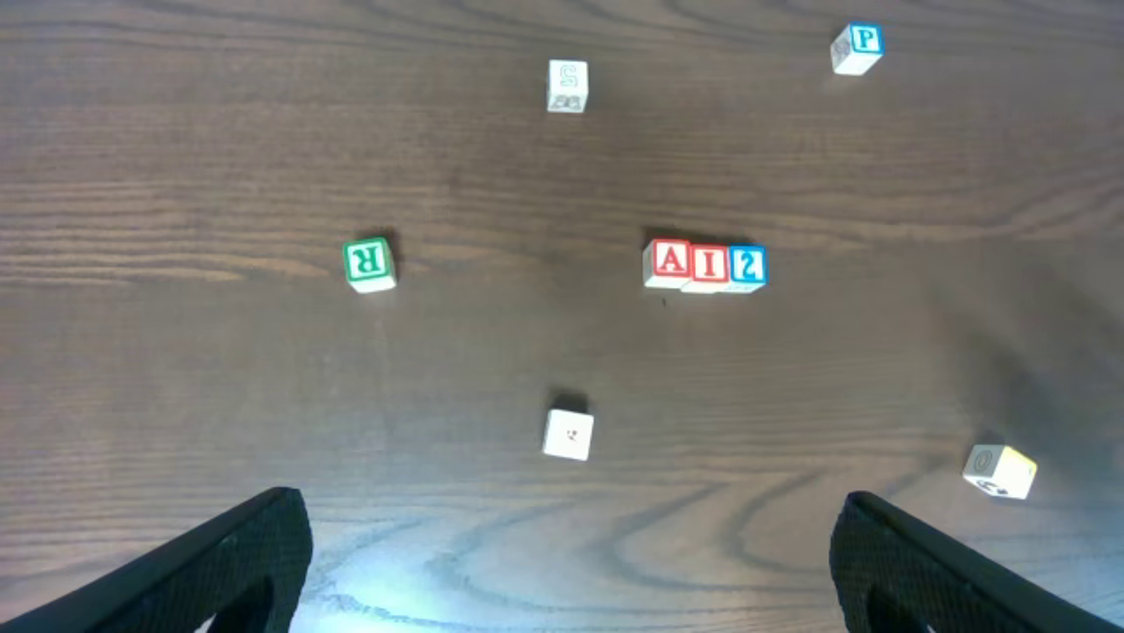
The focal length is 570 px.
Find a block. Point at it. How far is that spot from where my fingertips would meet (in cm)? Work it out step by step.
Where the fingertips would meet: at (560, 519), depth ≈ 9.5 cm
Block: at (1001, 468), depth ≈ 43.1 cm
Ahead = object depth − fingertip depth = 43.1 − 9.5 = 33.6 cm
Right of the fingertips ≈ 33.3 cm
Down from the fingertips ≈ 8.2 cm
Distance = √(ahead² + right² + down²) = √(33.6² + 33.3² + 8.2²) = 48.0 cm
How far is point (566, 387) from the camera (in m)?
0.433
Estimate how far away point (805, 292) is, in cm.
47.3
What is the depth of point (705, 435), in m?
0.439
